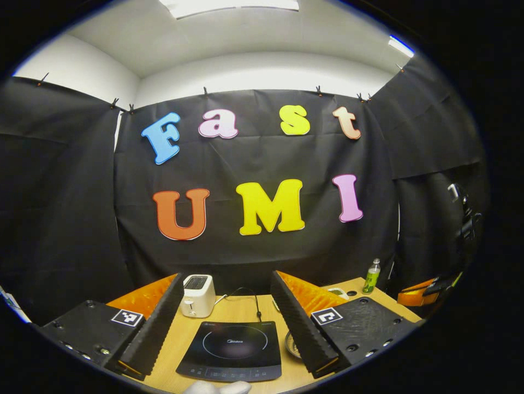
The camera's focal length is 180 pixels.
In this picture, how far from the camera is the toaster located at (197, 296)? [cm]
=> 50.6
What's the depth to point (224, 106)? [cm]
=> 92.1
camera to point (158, 228) distance pls
[cm]
=> 79.9
How far back from the lens is point (367, 231)? [cm]
=> 86.2
What is the depth value of point (128, 162)? [cm]
=> 81.3
